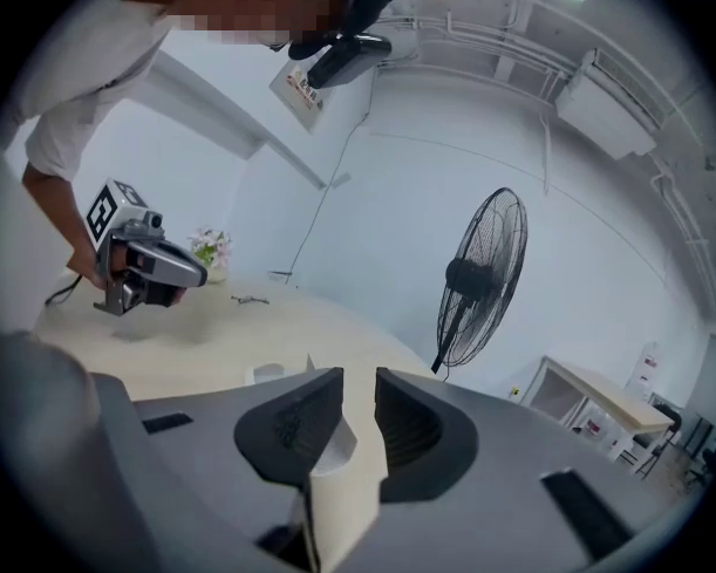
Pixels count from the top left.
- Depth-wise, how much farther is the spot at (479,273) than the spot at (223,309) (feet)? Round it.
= 1
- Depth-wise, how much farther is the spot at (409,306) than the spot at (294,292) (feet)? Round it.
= 2
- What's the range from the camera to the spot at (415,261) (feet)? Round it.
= 4
